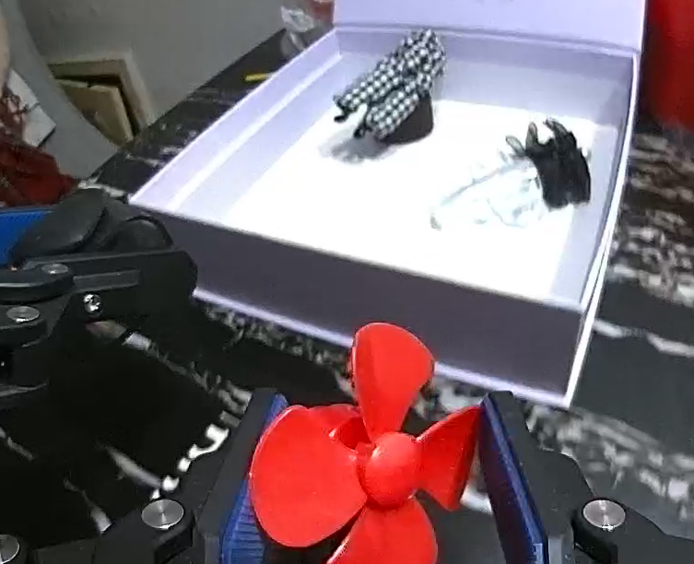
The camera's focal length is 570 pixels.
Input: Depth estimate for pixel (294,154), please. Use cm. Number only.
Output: 38.3
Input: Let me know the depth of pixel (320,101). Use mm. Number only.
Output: 404
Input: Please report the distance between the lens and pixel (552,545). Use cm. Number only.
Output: 6.7
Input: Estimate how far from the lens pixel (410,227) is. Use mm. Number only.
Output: 309
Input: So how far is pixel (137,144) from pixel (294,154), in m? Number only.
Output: 0.160
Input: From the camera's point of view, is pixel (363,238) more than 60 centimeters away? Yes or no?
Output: no
